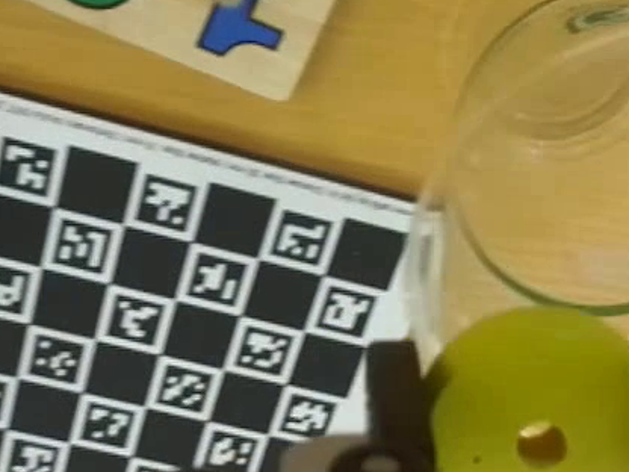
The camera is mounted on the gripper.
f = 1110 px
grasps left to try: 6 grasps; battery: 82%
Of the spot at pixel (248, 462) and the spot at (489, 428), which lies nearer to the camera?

Comparing the spot at pixel (248, 462) with the spot at (489, 428), the nearer to the camera is the spot at (489, 428).

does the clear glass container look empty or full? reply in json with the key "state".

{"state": "empty"}

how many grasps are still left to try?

there are 6 grasps left to try.

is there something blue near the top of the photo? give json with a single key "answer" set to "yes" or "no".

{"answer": "yes"}

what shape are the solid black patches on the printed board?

they're squares.

